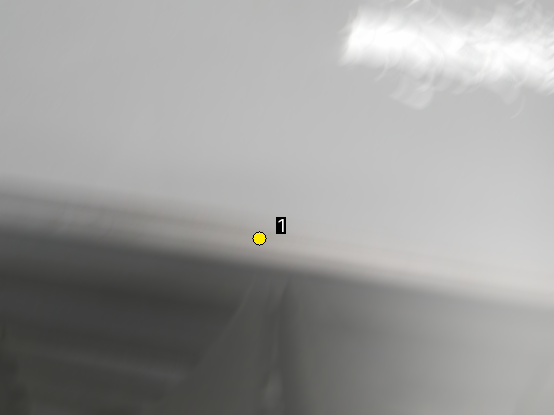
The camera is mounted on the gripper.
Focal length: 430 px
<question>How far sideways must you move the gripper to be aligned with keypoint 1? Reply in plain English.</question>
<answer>Maybe 0.7 cm left.</answer>
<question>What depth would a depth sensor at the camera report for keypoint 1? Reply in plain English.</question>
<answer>20.1 cm from the camera.</answer>
